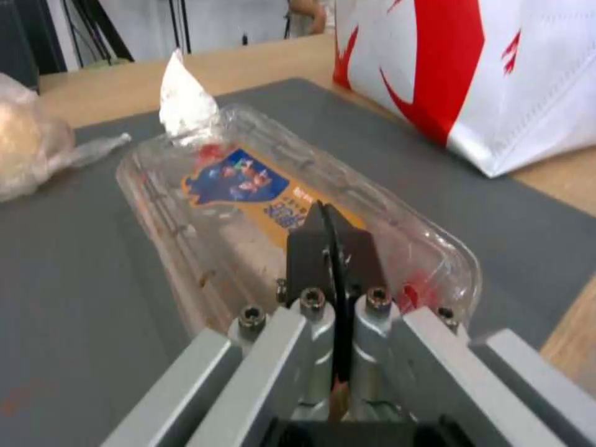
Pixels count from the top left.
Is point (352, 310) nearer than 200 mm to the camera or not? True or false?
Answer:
true
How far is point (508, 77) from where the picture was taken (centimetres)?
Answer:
22.4
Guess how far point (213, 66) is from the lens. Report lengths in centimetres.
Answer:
54.9
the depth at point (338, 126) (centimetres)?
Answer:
33.3
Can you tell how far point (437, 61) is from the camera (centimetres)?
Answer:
26.0
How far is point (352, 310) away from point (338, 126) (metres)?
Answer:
0.255
